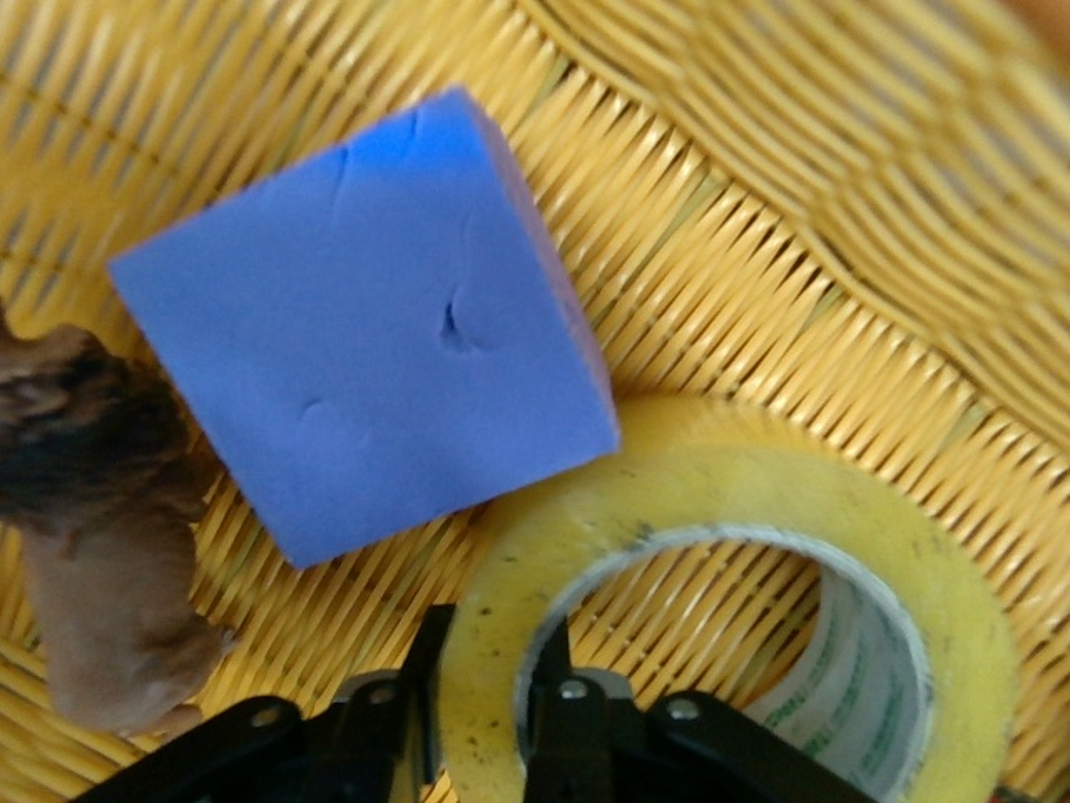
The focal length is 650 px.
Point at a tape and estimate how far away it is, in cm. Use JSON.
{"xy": [900, 690], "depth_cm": 12.6}
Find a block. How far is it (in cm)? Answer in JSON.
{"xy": [365, 325], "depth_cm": 9.4}
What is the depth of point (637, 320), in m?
0.153
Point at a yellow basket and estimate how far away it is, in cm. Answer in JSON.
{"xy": [805, 199], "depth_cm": 13.6}
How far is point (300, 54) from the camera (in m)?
0.143
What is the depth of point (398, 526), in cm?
10.1
